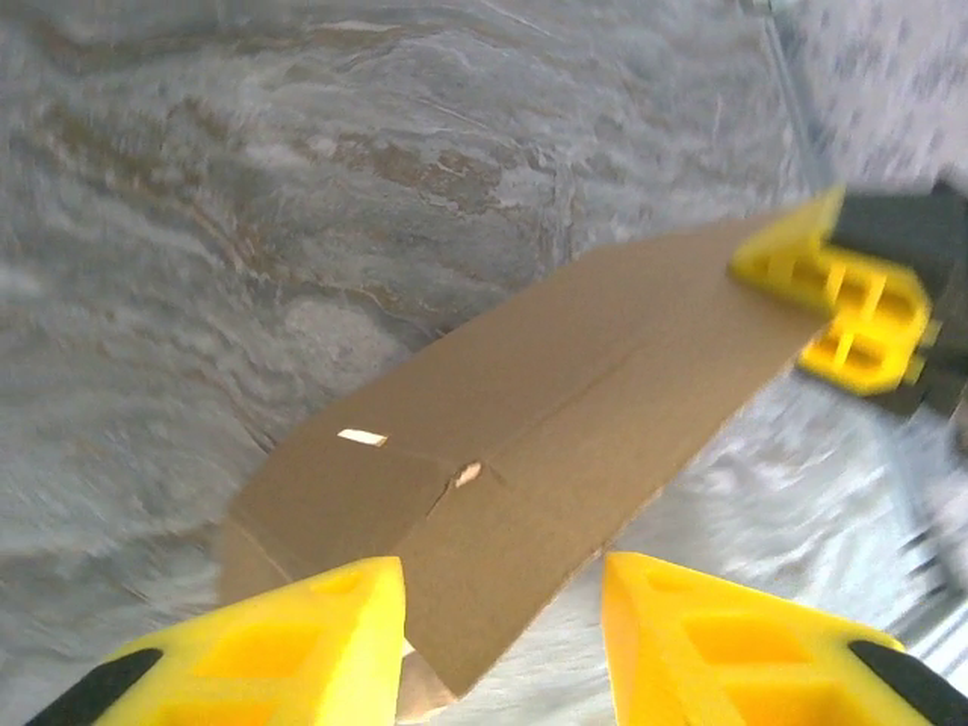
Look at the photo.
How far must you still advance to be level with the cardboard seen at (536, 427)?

I'd say 0.063 metres.

